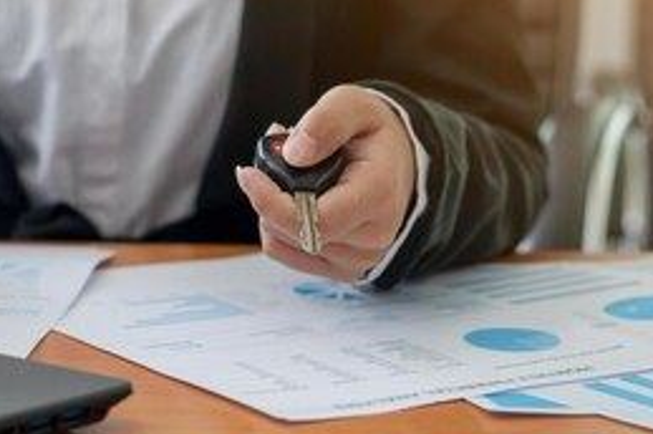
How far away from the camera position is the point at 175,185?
50.2 inches

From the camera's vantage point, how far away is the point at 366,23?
129cm

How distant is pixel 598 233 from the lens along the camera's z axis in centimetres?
171

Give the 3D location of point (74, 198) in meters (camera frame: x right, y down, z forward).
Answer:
(-0.20, -0.02, 1.27)

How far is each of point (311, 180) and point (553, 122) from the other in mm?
953

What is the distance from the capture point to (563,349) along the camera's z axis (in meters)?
0.84

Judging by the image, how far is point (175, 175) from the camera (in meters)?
1.27

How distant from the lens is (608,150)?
5.53 ft

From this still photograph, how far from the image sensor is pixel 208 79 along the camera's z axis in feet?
4.07

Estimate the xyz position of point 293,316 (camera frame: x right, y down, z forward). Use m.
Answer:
(-0.02, 0.06, 0.90)

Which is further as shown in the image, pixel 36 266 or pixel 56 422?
pixel 36 266

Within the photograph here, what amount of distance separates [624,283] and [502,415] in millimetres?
315

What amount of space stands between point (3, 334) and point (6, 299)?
85 mm

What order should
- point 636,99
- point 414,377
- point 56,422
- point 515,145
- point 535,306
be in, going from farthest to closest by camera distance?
point 636,99 → point 515,145 → point 535,306 → point 414,377 → point 56,422

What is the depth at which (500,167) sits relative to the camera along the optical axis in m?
1.06

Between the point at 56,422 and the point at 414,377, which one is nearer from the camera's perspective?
the point at 56,422

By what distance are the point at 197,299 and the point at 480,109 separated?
0.33 meters

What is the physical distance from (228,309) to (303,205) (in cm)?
12

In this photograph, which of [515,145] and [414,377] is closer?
[414,377]

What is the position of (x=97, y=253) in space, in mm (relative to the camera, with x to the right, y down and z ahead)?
(-153, 24, 1067)

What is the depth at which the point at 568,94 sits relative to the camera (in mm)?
1846

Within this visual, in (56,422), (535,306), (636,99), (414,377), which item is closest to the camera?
(56,422)

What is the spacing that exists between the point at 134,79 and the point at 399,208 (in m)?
0.42
